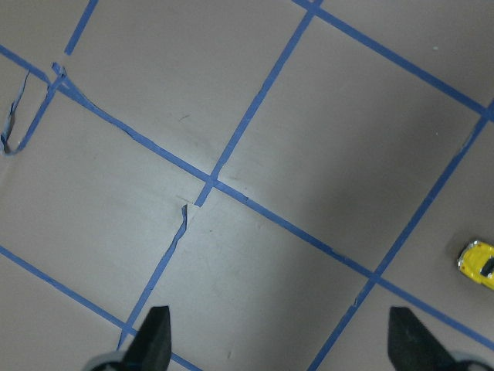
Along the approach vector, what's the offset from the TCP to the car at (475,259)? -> about 25.4 centimetres
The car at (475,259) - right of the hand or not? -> yes
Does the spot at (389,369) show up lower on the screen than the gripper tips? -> yes
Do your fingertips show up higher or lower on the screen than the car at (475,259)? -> lower
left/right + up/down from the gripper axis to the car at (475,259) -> right by 25.0 centimetres and down by 5.6 centimetres
